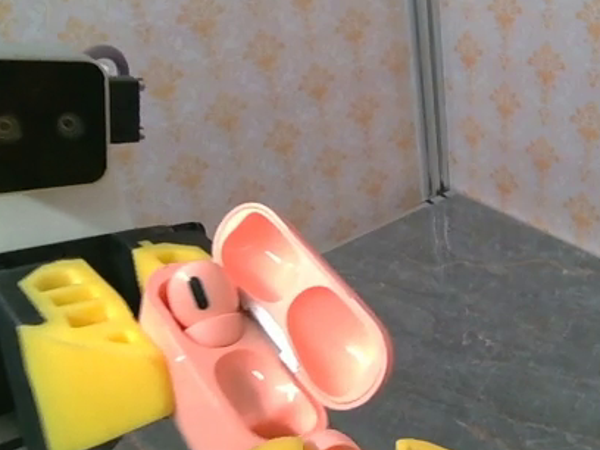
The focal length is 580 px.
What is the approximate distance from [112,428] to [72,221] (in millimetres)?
92

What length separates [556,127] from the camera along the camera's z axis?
28.79 inches

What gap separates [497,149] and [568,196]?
0.458 ft

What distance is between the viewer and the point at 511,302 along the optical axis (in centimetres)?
66.4

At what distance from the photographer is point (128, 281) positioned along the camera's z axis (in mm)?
201

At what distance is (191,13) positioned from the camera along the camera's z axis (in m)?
0.732

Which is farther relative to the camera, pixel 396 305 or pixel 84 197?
pixel 396 305

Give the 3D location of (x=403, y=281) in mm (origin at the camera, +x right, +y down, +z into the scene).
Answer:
(137, 75, 745)

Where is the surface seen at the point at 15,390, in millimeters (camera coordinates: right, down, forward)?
(-78, 46, 163)

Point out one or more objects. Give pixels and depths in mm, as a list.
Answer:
- open coral-pink charging case (275, 346): 135 mm

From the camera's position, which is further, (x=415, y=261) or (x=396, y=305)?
(x=415, y=261)

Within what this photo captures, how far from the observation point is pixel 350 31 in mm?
839

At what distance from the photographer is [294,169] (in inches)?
34.35

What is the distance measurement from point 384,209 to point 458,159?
5.85 inches

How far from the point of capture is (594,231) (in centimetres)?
72.8

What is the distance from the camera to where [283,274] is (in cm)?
14.4

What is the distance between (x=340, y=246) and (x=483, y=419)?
0.381m
